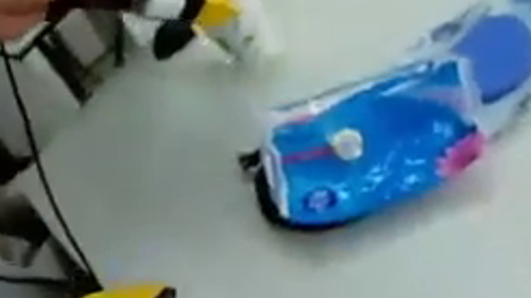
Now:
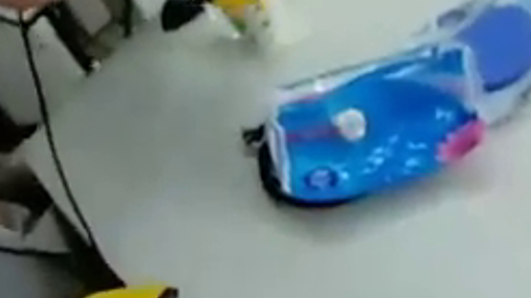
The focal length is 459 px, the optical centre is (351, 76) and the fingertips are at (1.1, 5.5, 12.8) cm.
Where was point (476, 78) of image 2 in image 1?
[473, 89]
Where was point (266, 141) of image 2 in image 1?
[263, 165]
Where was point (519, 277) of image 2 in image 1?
[520, 288]
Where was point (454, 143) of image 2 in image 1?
[453, 157]
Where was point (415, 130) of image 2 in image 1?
[413, 146]
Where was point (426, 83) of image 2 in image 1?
[423, 97]
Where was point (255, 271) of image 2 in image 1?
[255, 295]
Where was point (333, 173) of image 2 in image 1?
[332, 194]
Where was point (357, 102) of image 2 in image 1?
[353, 121]
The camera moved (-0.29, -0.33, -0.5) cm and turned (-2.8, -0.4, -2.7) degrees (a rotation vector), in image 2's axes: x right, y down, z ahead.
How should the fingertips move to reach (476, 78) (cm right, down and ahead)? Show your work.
In image 1: (473, 89)
Lens distortion: small
Without the rotation = (473, 89) rotated by (2.8, 0.4, 2.7) degrees = (476, 72)
Shift in y = 72 − 78 = -6 px, too small to triangulate
Estimated depth ≈ 28.3 cm
Right of the camera ≈ 7.9 cm
Down from the camera ≈ 0.1 cm
From the fingertips = (right, down, depth) − fingertips = (7.9, 0.1, 28.3) − (1.1, 5.5, 12.8) = (6.8, -5.4, 15.5) cm
Between the fingers? no
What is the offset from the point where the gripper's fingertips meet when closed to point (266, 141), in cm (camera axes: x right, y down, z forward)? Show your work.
In image 1: (263, 165)
Lens distortion: small
Without the rotation = (263, 165) rotated by (2.8, 0.4, 2.7) degrees = (263, 138)
Shift in x = 263 − 266 = -3 px, too small to triangulate
Estimated depth ≈ 34.8 cm
Right of the camera = (x − centre x) × depth / focal length = (266 − 351) × 34.8 / 459 = -6.4 cm
Down from the camera = (y − centre y) × depth / focal length = (141 − 76) × 34.8 / 459 = 4.9 cm
From the fingertips = (right, down, depth) − fingertips = (-6.4, 4.9, 34.8) − (1.1, 5.5, 12.8) = (-7.5, -0.6, 22.0) cm
Between the fingers? no
